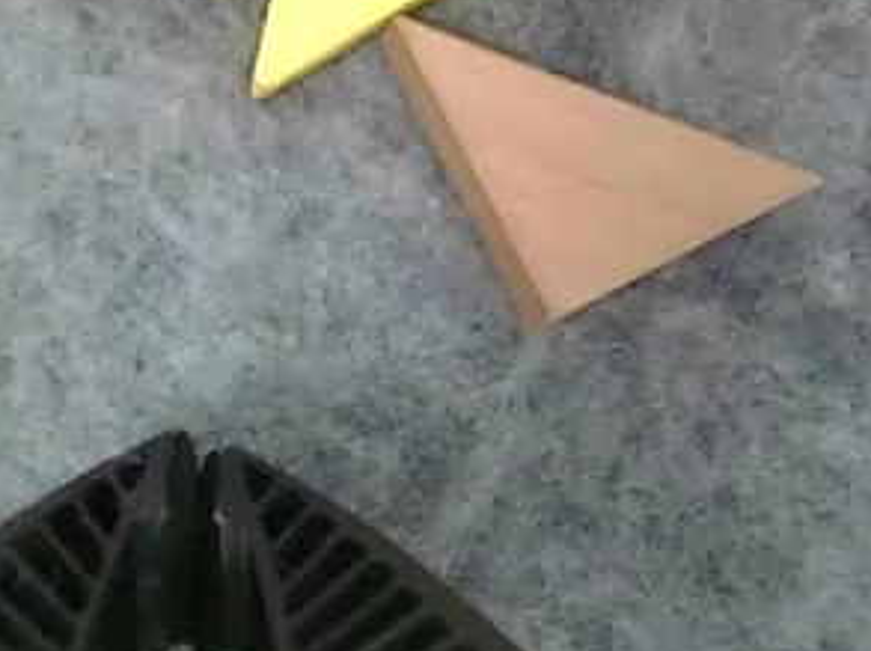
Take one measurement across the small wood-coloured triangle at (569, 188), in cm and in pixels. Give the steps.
Actual size ≈ 2.4 cm
Edges: (521, 314), (606, 95)
Size in the image = sqrt((606 - 521)^2 + (314 - 95)^2) = 235 px
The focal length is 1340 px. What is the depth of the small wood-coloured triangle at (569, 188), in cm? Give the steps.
Depth = focal length * actual size / size in the image = 1340 * 2.4 / 235 = 13.7 cm
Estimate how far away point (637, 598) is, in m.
0.143
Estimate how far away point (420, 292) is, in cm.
14.2
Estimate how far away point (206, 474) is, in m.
0.131
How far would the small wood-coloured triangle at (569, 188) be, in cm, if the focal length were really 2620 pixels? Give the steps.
Depth = focal length * actual size / size in the image = 2620 * 2.4 / 235 = 26.8 cm
